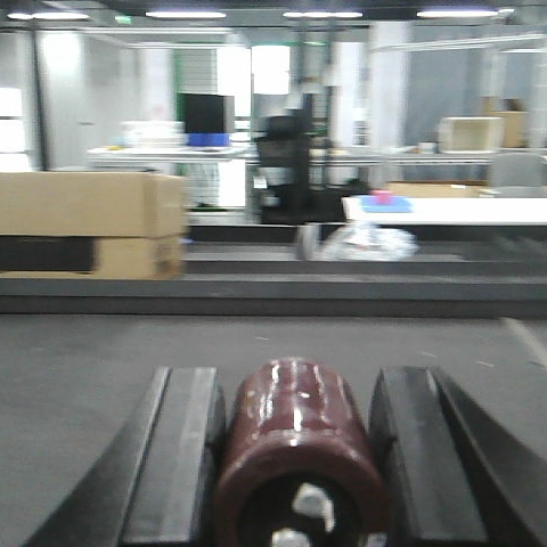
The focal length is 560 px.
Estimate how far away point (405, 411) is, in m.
0.09
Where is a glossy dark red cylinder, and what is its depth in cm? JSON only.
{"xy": [298, 439], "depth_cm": 8.8}
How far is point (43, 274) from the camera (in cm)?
112.8
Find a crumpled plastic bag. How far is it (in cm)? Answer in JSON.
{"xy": [366, 242], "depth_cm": 174.4}
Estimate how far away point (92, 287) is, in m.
1.11
